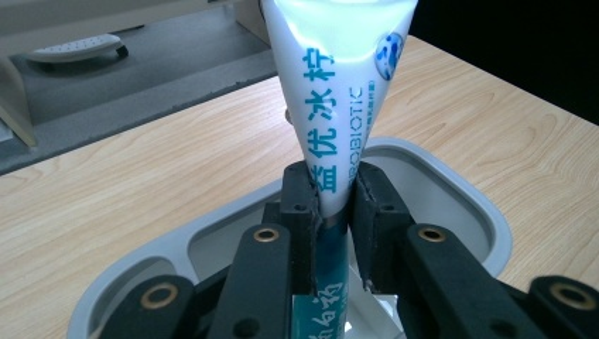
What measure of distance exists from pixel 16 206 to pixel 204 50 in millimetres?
1563

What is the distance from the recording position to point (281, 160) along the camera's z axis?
291 millimetres

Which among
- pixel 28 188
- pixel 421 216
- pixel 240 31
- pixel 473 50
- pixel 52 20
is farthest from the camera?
pixel 240 31

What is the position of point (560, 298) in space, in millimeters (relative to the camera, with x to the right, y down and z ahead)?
(48, 24, 56)

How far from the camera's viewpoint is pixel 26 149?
1.112 metres

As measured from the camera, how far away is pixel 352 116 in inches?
3.24

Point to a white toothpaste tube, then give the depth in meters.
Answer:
(339, 91), 0.080 meters

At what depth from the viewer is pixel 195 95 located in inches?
53.91

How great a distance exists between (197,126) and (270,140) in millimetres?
81

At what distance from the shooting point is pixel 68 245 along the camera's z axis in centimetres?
23.0

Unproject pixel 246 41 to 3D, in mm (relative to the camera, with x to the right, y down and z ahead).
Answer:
(-297, -715, 1708)

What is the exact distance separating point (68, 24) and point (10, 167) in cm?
54.0

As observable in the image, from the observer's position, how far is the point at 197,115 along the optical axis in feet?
1.093

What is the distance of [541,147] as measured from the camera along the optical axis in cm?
30.6

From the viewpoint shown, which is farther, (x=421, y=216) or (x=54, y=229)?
(x=54, y=229)

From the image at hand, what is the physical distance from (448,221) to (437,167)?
0.082 ft

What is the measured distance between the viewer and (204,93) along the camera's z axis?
137.6cm

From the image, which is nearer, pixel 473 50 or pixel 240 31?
pixel 473 50

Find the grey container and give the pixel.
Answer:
(452, 191)
